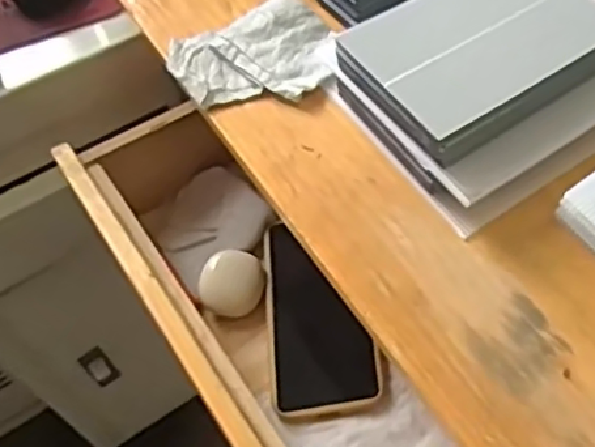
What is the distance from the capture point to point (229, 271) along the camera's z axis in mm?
627

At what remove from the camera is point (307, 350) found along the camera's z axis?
2.065ft

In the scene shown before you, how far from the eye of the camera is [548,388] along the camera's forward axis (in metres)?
0.39

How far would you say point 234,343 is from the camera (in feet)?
2.01

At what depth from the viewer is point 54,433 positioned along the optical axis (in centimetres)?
121.2

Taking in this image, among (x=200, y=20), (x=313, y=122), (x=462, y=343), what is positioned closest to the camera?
(x=462, y=343)

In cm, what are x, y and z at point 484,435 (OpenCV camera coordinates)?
(9.3, 10.5, 37.6)

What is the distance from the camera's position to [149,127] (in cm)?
63.9

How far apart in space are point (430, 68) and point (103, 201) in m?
0.27

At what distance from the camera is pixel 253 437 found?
0.47 m

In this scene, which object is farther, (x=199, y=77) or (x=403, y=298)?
(x=199, y=77)

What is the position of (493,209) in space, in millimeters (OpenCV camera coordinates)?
(118, -8, 448)

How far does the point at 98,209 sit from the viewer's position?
0.58 meters

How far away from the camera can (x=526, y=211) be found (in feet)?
1.46

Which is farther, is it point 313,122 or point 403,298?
point 313,122

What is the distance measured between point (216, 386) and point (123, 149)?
9.15 inches

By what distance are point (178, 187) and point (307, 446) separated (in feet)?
0.83

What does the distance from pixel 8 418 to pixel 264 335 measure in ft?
2.26

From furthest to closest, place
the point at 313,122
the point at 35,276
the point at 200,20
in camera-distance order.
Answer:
the point at 35,276 > the point at 200,20 > the point at 313,122

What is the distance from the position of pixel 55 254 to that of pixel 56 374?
205mm

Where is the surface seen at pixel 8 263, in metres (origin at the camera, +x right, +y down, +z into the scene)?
(-0.245, 0.032, 0.732)
